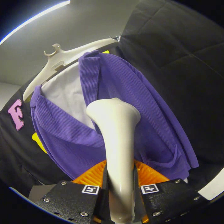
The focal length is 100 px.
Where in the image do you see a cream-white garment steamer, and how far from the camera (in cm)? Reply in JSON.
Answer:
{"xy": [116, 146], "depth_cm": 10.5}

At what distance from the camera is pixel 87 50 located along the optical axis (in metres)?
0.230

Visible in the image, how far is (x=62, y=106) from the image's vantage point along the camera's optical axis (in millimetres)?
221

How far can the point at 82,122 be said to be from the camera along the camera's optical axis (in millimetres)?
213

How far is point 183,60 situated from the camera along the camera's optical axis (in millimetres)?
422

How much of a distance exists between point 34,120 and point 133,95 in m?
0.252

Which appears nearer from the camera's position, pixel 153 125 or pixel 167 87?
pixel 153 125

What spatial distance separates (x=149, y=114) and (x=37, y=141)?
0.963 meters

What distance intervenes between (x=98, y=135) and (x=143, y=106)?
0.107 metres

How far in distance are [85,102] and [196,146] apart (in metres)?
0.840

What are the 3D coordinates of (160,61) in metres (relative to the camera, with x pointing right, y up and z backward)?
(0.354, 0.448, -0.617)

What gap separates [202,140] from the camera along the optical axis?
0.483m

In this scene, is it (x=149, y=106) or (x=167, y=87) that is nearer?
(x=149, y=106)

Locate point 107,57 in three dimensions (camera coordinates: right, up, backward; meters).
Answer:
(-0.013, 0.136, -0.195)

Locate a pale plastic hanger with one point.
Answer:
(63, 62)

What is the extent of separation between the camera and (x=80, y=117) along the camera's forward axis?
0.215 meters

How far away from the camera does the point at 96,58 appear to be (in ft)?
0.633

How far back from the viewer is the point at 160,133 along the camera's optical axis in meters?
0.180

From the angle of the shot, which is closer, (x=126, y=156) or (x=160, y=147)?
(x=126, y=156)
